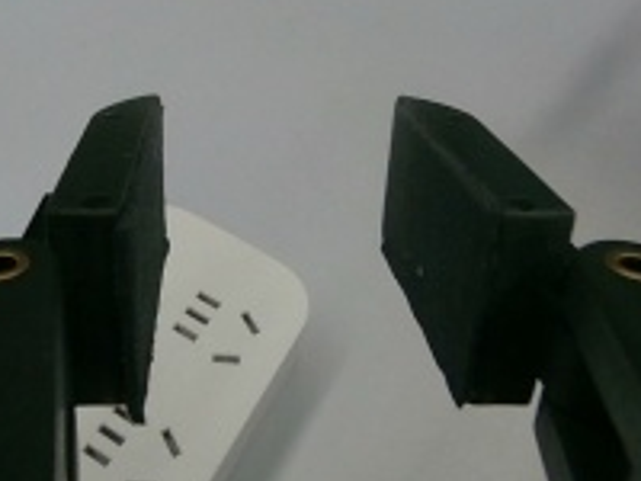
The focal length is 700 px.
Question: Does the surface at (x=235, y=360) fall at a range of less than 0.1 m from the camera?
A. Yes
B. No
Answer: B.

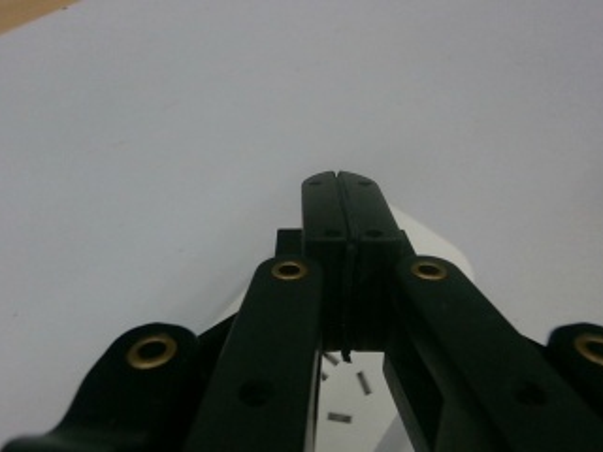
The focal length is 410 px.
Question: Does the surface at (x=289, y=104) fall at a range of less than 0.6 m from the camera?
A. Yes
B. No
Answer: A.

